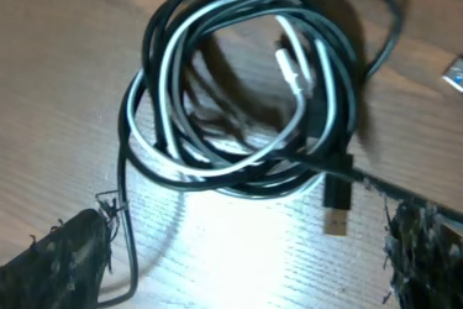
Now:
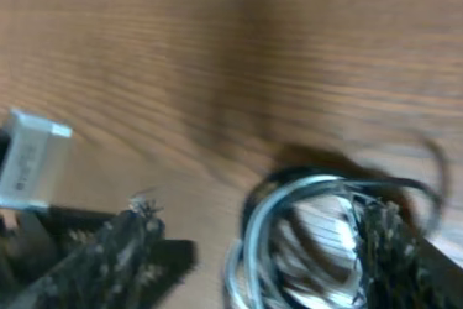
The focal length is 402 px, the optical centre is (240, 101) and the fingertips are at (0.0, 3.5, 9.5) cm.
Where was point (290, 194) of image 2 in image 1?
[216, 11]
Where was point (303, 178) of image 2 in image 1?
out of view
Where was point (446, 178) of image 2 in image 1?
[405, 0]
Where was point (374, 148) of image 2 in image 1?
out of view
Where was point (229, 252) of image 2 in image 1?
[127, 86]
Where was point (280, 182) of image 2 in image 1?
[201, 1]
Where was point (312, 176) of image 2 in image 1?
out of view
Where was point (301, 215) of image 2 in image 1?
[221, 46]
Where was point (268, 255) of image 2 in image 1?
[176, 93]
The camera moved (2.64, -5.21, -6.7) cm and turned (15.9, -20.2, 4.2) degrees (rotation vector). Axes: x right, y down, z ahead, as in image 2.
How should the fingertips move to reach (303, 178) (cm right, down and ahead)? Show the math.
Match in image 1: out of view, so can't triangulate
Depth ≈ 27.6 cm
Right of the camera = (x - centre x) × depth / focal length = (303 - 240) × 27.6 / 402 = 4.3 cm
Down from the camera = (y - centre y) × depth / focal length = (178 - 101) × 27.6 / 402 = 5.3 cm
Offset = (right, down, depth) - fingertips = (4.3, 5.3, 27.6) - (0.0, 3.5, 9.5) = (4.3, 1.8, 18.1) cm
Would closing now pinch that exact spot? no
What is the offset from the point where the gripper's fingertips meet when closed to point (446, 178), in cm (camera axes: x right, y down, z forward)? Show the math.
Match in image 1: (405, 0)
Lens distortion: small
Without the rotation = (405, 0) rotated by (-15.9, 20.2, -4.2) degrees = (591, 84)
Shift in x = 591 - 446 = 145 px
Pixels from centre = 591 - 240 = 351 px
Depth = (focal length × move right - pixels from centre × move ahead) / shift = (402 × 2.64 - 351 × (-6.7)) / 145 = (1061.28 - (-2351.7)) / 145 = 3412.98 / 145 = 23.5 cm
Right of the camera = (x - centre x) × depth / focal length = (446 - 240) × 23.5 / 402 = 12.0 cm
Down from the camera = (y - centre y) × depth / focal length = (178 - 101) × 23.5 / 402 = 4.5 cm
Offset = (right, down, depth) - fingertips = (12.0, 4.5, 23.5) - (0.0, 3.5, 9.5) = (12.0, 1.0, 14.0) cm
Would closing now pinch that exact spot? no
